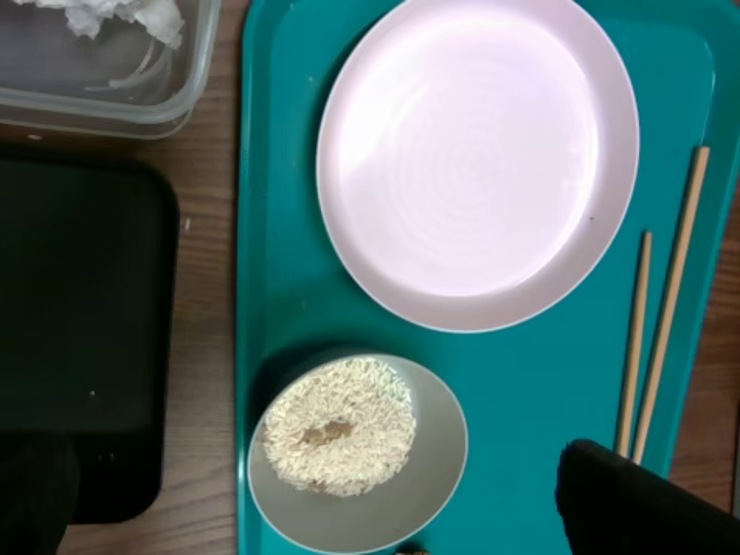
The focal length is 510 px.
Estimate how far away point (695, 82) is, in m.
0.303
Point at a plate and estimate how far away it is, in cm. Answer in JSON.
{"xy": [478, 165], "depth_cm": 28.5}
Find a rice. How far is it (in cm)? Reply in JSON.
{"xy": [340, 419], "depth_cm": 29.1}
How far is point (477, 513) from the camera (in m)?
0.350
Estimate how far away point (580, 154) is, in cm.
29.3
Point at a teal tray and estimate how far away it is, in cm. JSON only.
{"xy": [532, 372], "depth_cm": 33.0}
